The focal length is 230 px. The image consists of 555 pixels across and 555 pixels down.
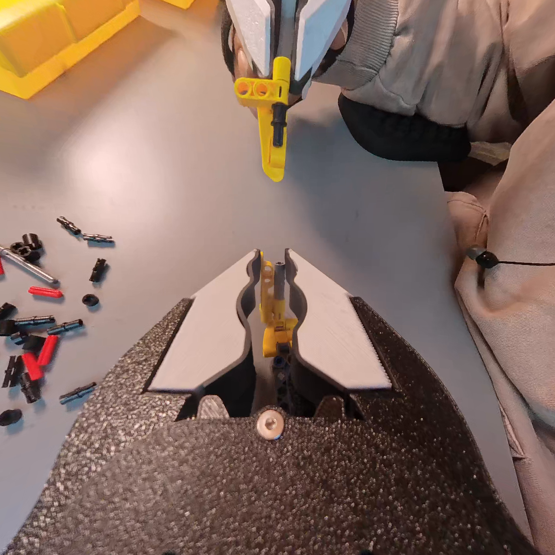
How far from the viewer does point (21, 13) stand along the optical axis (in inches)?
6.26

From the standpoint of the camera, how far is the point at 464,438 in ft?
0.177

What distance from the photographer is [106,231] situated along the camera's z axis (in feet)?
0.552

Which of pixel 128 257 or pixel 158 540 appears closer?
pixel 158 540

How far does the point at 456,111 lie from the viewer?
0.271 meters

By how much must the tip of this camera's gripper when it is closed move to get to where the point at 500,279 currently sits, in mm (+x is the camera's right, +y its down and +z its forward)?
(176, 16, 31)

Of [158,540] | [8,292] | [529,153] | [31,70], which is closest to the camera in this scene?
[158,540]

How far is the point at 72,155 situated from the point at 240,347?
8.72 inches

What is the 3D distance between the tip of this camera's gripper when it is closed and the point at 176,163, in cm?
13.4

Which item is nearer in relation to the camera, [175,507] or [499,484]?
[175,507]

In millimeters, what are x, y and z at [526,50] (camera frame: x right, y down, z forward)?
(239, -219, 224)

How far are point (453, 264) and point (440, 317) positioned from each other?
64 millimetres

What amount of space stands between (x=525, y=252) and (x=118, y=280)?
0.295m

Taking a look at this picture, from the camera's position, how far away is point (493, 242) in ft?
0.662

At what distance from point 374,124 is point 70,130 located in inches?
11.53

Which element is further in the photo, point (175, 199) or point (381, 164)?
point (381, 164)

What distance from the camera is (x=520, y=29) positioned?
22.2cm

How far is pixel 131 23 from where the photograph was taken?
0.866 ft

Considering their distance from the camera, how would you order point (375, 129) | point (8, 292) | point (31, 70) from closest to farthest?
point (8, 292) < point (31, 70) < point (375, 129)

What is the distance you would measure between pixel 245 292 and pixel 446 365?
0.602 ft

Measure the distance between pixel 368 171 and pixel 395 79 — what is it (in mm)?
97

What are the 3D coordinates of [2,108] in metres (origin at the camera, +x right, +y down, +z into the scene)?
(-0.220, -0.136, 0.187)

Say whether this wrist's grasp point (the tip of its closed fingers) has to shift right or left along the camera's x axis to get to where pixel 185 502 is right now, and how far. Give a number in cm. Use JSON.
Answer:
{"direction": "left", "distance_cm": 1.6}

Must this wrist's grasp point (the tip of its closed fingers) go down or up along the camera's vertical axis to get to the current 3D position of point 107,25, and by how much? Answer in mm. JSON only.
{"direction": "up", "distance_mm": 239}

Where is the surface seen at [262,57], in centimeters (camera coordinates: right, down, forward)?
(-0.7, -9.8, 10.3)

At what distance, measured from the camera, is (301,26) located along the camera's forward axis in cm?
10.1

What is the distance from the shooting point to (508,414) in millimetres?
176
